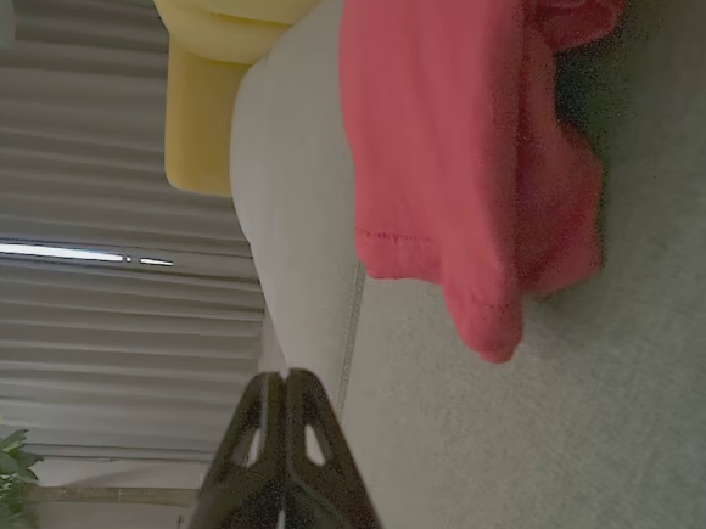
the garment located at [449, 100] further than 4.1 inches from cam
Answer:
yes
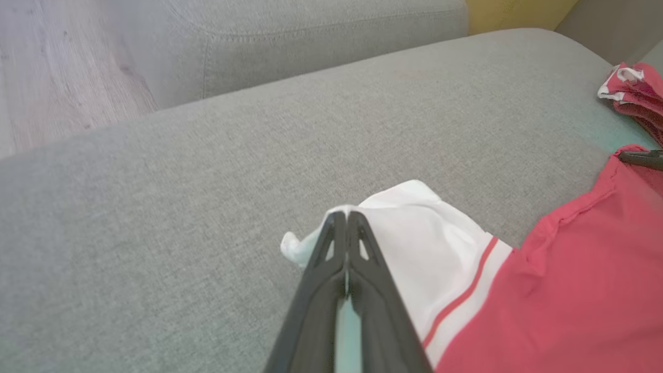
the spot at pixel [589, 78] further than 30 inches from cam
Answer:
no
